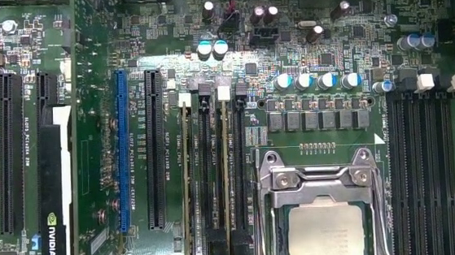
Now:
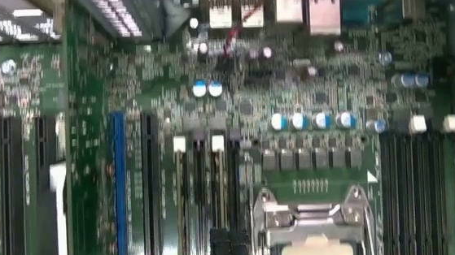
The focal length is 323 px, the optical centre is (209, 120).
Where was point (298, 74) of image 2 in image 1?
[303, 36]
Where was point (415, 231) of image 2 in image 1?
[424, 192]
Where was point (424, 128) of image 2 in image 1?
[432, 85]
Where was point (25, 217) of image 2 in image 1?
[24, 180]
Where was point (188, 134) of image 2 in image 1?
[193, 92]
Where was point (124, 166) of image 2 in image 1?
[127, 126]
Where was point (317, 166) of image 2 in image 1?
[323, 126]
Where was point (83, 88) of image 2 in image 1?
[88, 28]
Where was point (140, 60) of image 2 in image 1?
[144, 20]
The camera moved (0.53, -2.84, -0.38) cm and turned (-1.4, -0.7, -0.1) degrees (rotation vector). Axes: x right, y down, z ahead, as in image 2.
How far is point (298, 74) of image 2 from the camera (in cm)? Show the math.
Match in image 1: (303, 36)
Lens distortion: small
With the camera's turn undone = (303, 36) rotated by (1.4, 0.7, 0.1) degrees = (308, 27)
Disparity in y = 27 - 74 = -47 px
Pixels from centre = 27 - 120 = -93 px
Depth = (focal length * move down - pixels from centre * move ahead) / disparity = (323 * (-2.84) - (-93) * (-0.38)) / (-47) = (-917.32 - 35.34) / (-47) = -952.66 / (-47) = 20.3 cm
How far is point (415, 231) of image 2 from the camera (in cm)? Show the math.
Match in image 1: (424, 192)
Lens distortion: small
With the camera's turn undone = (424, 192) rotated by (1.4, 0.7, 0.1) degrees = (428, 185)
Disparity in y = 185 - 231 = -46 px
Pixels from centre = 185 - 120 = 65 px
Depth = (focal length * move down - pixels from centre * move ahead) / disparity = (323 * (-2.84) - 65 * (-0.38)) / (-46) = (-917.32 - (-24.7)) / (-46) = -892.62 / (-46) = 19.4 cm
